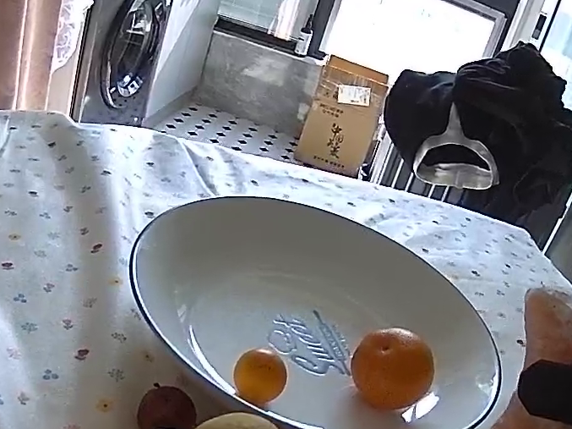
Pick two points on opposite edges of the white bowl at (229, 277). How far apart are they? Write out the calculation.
True span ≈ 20.4 cm
Edges: (131, 254), (499, 389)
Span in pixels = √((499 - 131)² + (389 - 254)²) = 392 px
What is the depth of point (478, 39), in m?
2.563
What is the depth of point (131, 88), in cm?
198.7
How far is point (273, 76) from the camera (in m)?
2.792
